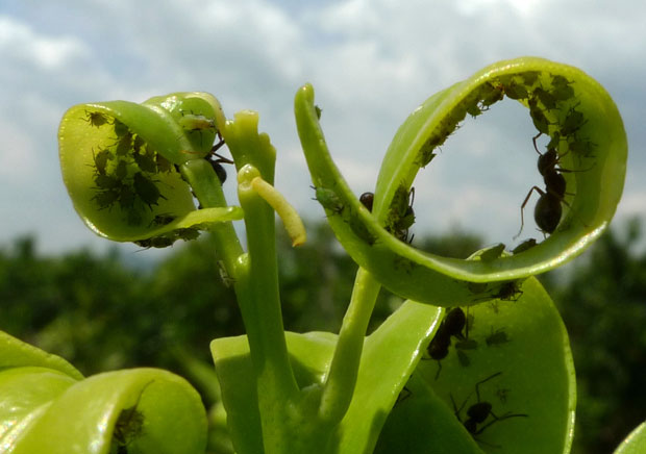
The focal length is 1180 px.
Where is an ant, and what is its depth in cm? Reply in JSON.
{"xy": [550, 193], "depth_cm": 6.3}
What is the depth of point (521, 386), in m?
0.073
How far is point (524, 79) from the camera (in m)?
0.060
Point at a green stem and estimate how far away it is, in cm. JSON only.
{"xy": [349, 348], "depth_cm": 6.2}
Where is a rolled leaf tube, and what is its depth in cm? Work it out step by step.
Position in the image: (429, 129)
Endpoints: (332, 226), (623, 129)
Span in the image = sqrt((623 - 332)^2 + (226 - 129)^2) = 307 px
True span ≈ 1.5 cm
Distance from the camera = focal length * true span / span in the image = 1180 * 1.5 / 307 = 5.8 cm
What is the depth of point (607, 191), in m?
0.058
